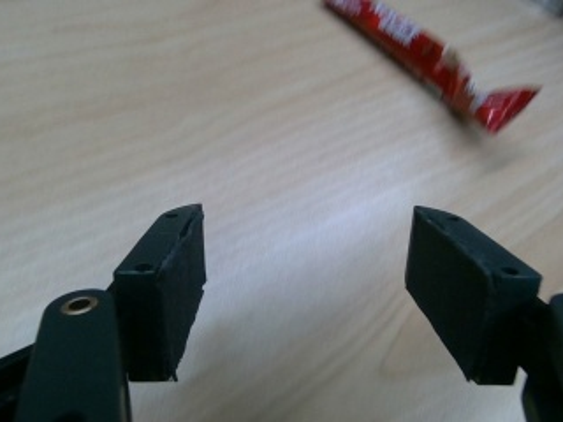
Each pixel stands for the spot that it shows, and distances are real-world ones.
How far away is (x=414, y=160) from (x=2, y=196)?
6.56 inches

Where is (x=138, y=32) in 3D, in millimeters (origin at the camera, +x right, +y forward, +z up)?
(-78, 205, 97)

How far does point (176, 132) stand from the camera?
165mm

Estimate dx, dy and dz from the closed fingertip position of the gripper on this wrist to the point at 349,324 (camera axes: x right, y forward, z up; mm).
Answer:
(16, 11, -29)

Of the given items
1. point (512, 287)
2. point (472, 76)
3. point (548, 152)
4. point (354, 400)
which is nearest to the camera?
point (512, 287)

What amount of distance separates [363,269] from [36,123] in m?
0.149

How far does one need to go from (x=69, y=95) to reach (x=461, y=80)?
0.182 metres

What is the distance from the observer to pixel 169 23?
0.698 ft

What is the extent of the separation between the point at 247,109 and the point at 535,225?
132 millimetres

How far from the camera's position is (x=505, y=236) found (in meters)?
0.152

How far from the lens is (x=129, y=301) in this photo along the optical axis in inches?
2.66

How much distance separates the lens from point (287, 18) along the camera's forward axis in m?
0.227

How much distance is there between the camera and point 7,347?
110 millimetres

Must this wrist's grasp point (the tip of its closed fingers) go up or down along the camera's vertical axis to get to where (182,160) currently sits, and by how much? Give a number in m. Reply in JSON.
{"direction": "up", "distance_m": 0.028}

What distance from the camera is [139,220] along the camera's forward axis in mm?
139

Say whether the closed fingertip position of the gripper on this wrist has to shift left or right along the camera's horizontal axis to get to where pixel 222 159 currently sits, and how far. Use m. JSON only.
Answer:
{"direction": "left", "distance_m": 0.031}

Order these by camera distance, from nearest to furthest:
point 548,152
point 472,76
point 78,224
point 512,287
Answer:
1. point 512,287
2. point 78,224
3. point 548,152
4. point 472,76

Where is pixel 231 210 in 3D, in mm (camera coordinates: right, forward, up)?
(-19, 145, 0)

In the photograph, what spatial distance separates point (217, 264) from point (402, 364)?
0.222 ft

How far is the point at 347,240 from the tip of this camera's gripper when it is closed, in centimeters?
3.5

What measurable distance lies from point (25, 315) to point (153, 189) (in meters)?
0.060

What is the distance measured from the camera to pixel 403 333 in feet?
0.411

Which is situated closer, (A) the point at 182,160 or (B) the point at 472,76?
(A) the point at 182,160

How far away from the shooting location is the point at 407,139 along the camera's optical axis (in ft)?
0.583

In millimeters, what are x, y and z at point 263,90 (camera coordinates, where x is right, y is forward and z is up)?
(-9, 187, 59)

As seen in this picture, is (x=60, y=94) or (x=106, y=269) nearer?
(x=106, y=269)

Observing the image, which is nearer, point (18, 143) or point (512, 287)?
point (512, 287)
